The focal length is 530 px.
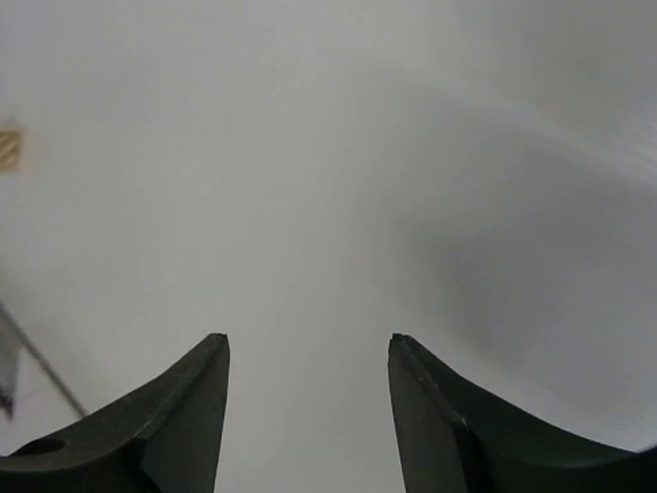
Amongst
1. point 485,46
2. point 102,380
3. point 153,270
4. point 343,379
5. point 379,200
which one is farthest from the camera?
point 102,380

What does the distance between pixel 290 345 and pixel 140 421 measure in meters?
0.255

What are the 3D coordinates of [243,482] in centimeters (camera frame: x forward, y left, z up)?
(38.8, 6.4, -17.8)

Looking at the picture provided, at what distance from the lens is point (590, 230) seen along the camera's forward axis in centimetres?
22.4

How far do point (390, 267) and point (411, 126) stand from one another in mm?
74

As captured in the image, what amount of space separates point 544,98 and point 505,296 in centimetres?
8.9

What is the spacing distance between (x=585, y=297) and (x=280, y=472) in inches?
9.41

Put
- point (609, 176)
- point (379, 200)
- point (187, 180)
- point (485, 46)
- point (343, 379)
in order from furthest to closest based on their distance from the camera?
point (187, 180) → point (343, 379) → point (379, 200) → point (485, 46) → point (609, 176)

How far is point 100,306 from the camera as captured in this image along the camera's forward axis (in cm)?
46.8

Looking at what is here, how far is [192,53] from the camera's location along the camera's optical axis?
347mm

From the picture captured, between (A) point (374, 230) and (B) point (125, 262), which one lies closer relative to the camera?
(A) point (374, 230)

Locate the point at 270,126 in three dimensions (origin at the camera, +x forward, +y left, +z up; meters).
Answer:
(0.318, 0.035, 0.071)

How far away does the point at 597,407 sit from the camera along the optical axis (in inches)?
9.18

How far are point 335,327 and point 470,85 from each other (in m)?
0.152

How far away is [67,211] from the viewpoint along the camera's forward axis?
0.475 meters

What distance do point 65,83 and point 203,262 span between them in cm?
21.0

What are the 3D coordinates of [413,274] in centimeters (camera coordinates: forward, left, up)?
(27.7, -4.4, -1.5)

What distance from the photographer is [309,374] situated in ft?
1.086

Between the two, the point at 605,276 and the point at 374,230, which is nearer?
the point at 605,276

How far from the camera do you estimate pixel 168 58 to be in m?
0.362

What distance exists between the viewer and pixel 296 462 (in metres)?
0.351

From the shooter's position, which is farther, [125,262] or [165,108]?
[125,262]

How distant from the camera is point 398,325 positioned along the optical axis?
288mm
